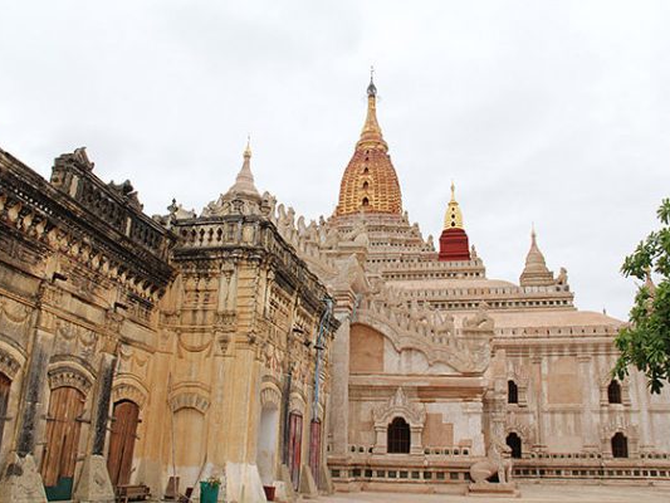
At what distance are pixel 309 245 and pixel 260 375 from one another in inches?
501

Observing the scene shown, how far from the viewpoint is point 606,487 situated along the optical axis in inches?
1422

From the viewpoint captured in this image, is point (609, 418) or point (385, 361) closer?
point (385, 361)

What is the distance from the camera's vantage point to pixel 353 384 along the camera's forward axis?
25874 millimetres

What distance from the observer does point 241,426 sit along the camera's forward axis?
15.8m

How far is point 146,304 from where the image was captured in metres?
16.3

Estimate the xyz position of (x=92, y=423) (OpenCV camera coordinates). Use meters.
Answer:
(-4.67, 3.30, 13.94)

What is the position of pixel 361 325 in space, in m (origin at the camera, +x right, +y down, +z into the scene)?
(0.97, 2.70, 26.75)

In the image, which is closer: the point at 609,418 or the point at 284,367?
the point at 284,367

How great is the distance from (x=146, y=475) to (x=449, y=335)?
13639mm

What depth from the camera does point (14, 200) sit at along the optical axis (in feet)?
39.0

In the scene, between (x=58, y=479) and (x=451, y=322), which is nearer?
(x=58, y=479)

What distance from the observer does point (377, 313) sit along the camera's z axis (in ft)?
87.8

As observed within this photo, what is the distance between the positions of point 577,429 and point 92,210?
110ft

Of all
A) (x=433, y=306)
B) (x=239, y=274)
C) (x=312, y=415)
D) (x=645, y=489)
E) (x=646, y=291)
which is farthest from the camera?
(x=433, y=306)

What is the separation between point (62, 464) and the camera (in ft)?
43.2

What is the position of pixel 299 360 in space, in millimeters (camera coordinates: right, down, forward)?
(-1028, 3174, 21252)

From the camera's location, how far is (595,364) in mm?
40900

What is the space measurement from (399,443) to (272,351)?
922 centimetres

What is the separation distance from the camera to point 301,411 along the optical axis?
2108 centimetres

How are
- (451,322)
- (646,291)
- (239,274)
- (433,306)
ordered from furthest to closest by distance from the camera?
1. (433,306)
2. (451,322)
3. (239,274)
4. (646,291)

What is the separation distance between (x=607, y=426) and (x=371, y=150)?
34.5 meters

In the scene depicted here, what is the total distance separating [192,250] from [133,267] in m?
1.91
